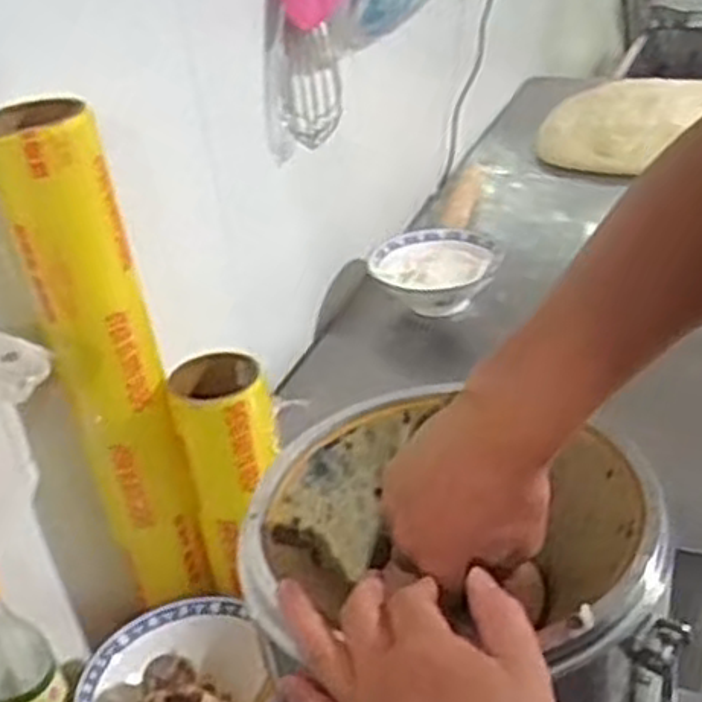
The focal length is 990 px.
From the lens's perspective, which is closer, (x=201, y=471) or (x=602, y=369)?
(x=602, y=369)

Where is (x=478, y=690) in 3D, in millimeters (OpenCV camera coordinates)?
(55, 146, 422)

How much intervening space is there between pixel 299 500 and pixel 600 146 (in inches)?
55.23

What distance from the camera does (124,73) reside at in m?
1.371

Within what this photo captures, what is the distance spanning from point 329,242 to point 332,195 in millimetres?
89

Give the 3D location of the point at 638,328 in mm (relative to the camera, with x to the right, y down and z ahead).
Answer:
(131, -10, 446)

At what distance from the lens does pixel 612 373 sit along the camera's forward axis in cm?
45.7

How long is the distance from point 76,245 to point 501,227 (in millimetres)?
1131

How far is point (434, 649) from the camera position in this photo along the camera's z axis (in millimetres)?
431

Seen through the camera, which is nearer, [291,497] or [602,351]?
[602,351]

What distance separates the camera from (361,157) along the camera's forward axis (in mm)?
1841

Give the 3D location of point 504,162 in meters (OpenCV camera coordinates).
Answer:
(0.290, -0.355, 1.864)

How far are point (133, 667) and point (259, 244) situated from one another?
0.876 meters

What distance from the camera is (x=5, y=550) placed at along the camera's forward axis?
935 millimetres

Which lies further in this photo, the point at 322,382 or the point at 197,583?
the point at 322,382

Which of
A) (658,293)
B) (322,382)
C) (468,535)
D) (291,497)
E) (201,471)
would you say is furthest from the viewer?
(322,382)

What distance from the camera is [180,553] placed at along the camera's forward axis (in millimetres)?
985

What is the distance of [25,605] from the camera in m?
0.960

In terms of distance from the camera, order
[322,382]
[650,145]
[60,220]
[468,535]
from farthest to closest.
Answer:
1. [650,145]
2. [322,382]
3. [60,220]
4. [468,535]

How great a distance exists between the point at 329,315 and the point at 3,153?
2.260 feet

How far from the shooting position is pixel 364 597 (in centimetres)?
49.0

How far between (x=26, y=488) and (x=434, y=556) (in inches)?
20.87

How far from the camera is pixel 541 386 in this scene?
0.471 m
